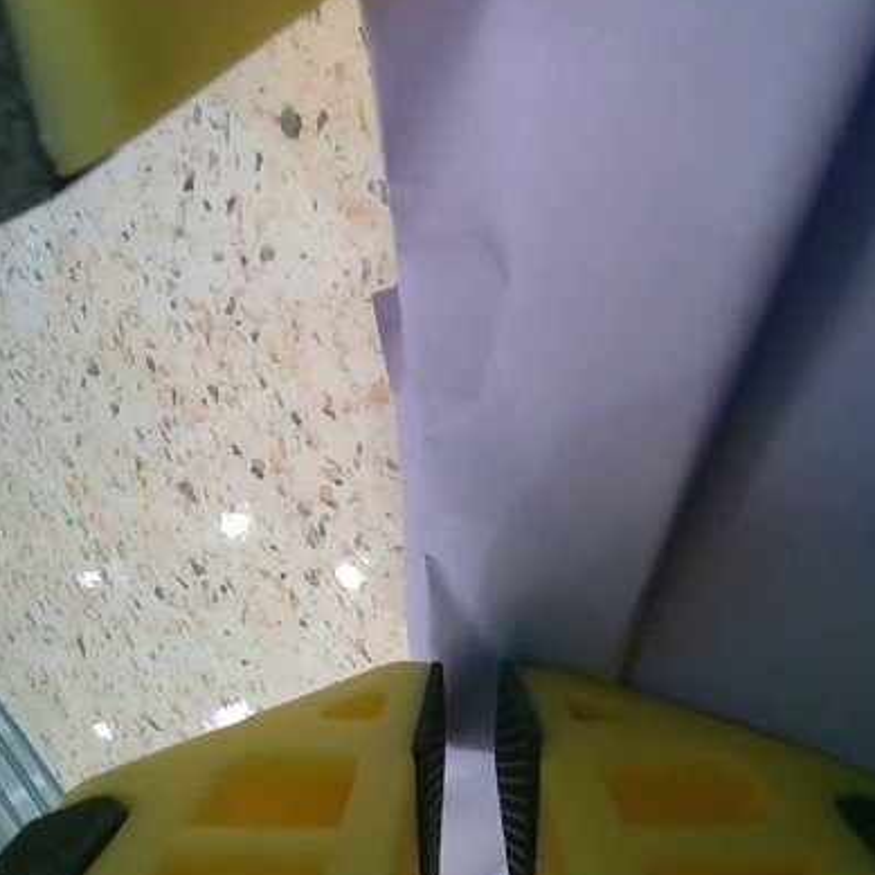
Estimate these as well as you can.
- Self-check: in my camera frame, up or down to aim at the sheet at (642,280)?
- Up.
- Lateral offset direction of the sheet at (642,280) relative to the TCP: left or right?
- Right.
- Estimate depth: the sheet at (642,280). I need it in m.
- 0.068 metres.
